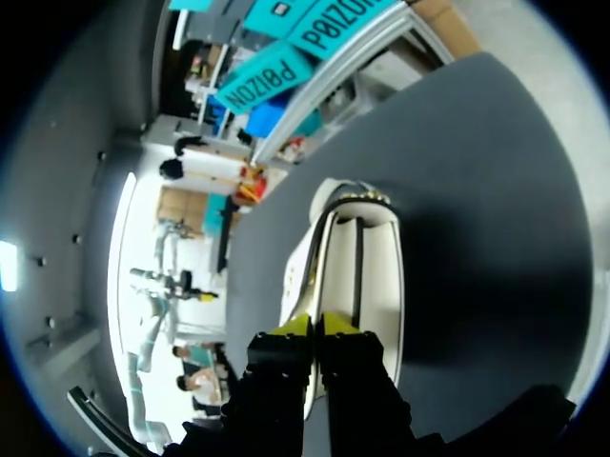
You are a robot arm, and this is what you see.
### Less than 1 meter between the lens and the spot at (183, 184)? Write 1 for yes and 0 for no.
0

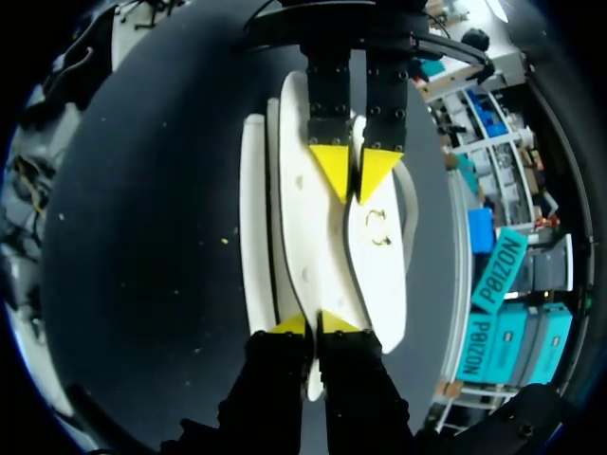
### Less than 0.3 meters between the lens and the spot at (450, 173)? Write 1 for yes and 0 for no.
0

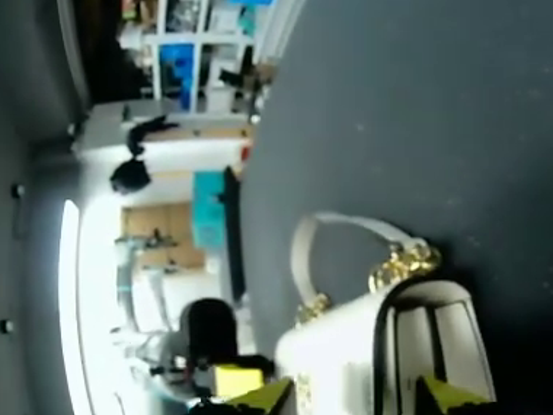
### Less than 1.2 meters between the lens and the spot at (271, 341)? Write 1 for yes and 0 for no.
1

